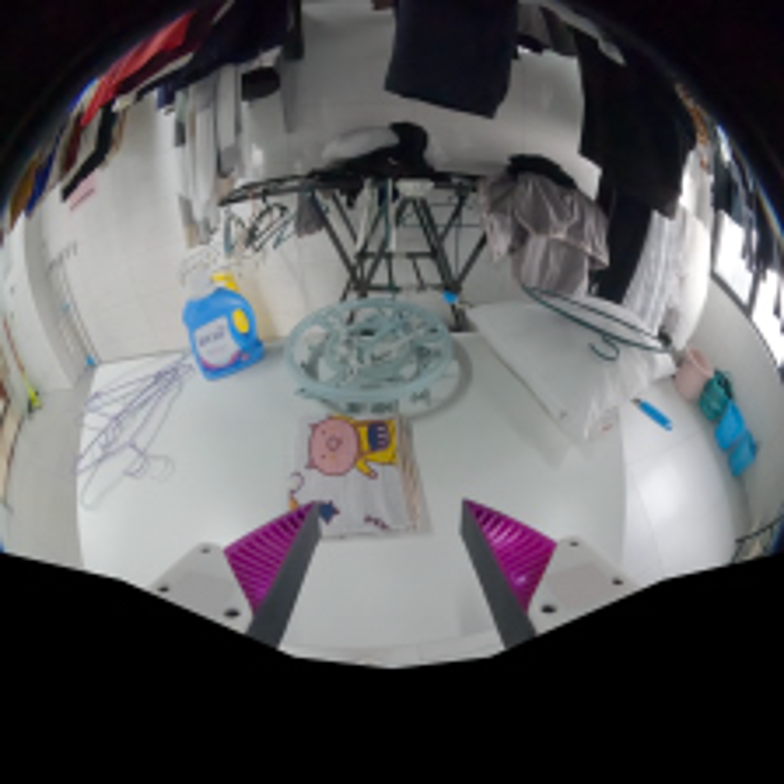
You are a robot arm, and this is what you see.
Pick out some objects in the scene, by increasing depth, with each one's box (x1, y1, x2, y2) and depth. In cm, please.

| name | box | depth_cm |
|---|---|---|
| folded cartoon pig shirt | [287, 413, 420, 536] | 43.0 |
| white pillow | [469, 298, 676, 441] | 48.4 |
| blue detergent bottle | [182, 266, 262, 382] | 51.2 |
| gray garment | [480, 175, 609, 294] | 87.7 |
| white pillow | [322, 126, 399, 161] | 87.7 |
| black pants | [592, 175, 651, 304] | 103.2 |
| gray garment | [294, 192, 326, 238] | 109.0 |
| black metal drying rack | [220, 172, 486, 329] | 131.2 |

